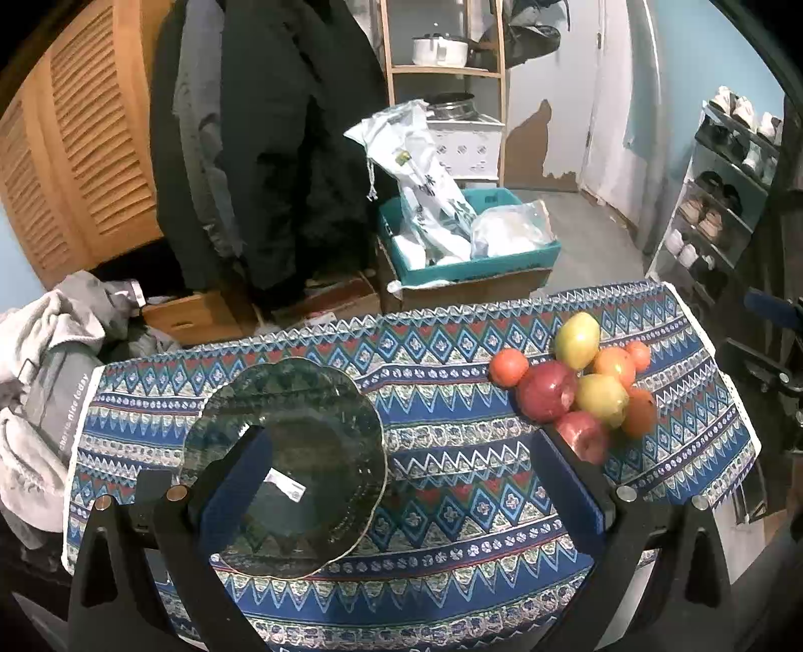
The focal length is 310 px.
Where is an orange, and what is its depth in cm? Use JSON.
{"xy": [508, 365], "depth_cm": 33.6}
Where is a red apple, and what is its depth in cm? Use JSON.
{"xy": [545, 392], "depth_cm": 29.4}
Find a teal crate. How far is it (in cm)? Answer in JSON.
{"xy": [483, 197], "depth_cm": 71.8}
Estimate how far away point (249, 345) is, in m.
0.399
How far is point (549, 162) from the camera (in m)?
1.433
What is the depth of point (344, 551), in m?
0.204
